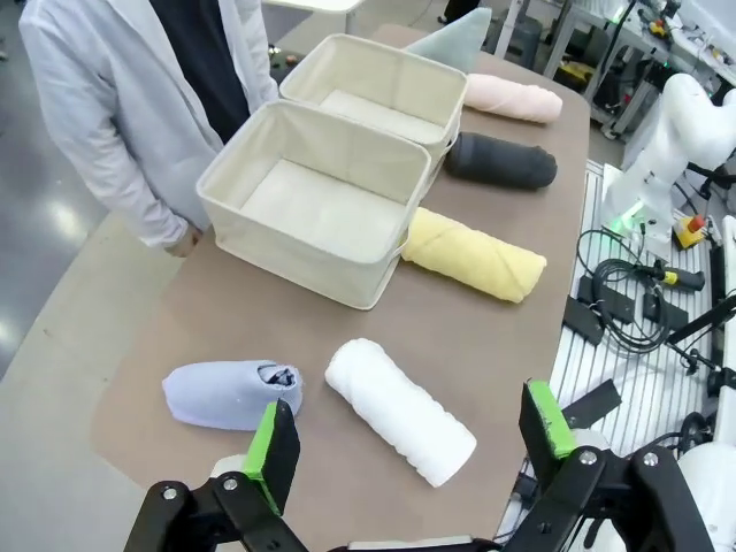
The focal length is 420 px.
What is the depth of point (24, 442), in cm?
115.7
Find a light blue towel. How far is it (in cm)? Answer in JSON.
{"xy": [223, 396], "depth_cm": 44.0}
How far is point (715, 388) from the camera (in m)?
0.696
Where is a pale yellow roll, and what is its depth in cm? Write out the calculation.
Location: (443, 246)
Opposite edges: (462, 282), (482, 233)
Size in the image = √((482 − 462)² + (282 − 233)²) = 53 px
Physical size ≈ 7.9 cm
Distance = focal length × physical size ÷ size in the image = 420 × 7.9 ÷ 53 = 62.6 cm
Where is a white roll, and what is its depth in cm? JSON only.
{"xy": [426, 434], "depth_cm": 46.9}
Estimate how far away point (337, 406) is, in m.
0.549
